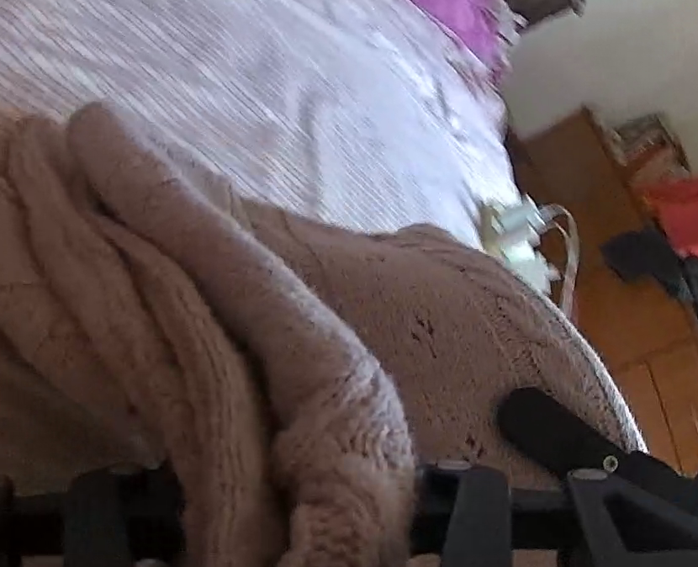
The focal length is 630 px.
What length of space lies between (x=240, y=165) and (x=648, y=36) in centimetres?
250.7

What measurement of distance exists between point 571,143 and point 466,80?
1106 mm

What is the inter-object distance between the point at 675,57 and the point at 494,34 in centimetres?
113.0

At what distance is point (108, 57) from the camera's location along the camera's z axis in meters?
0.303

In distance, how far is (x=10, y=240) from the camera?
0.163 m

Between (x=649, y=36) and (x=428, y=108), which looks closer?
(x=428, y=108)

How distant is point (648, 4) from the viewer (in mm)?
2141

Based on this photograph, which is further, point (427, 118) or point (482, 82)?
point (482, 82)

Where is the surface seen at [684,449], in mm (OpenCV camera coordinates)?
(985, 472, 1582)

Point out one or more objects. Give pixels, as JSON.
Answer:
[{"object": "knitted garment", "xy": [210, 361]}]

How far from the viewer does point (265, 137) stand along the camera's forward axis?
0.415 meters

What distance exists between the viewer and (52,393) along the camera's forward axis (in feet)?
0.592

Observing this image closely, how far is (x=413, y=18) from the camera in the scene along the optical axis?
137.7cm

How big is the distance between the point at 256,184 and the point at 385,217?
22.2 cm

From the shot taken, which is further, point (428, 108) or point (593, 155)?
point (593, 155)

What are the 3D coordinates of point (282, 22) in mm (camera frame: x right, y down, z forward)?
(-63, -261, 585)

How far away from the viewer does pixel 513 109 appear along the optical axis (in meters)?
2.525

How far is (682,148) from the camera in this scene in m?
2.449
